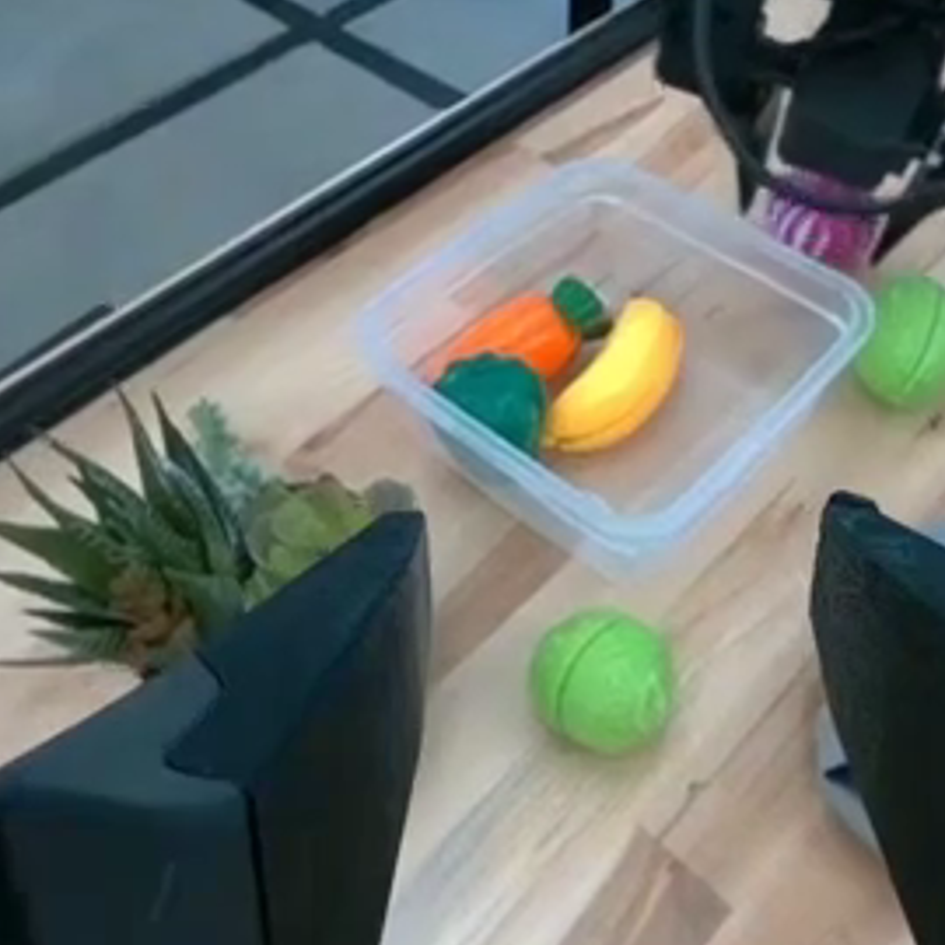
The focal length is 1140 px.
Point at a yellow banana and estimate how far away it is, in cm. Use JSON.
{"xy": [610, 376], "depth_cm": 49.6}
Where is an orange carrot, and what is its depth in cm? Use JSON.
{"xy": [512, 330], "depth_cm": 50.9}
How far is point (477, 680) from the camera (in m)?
0.434
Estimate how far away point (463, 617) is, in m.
0.454
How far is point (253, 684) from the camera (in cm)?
7.0
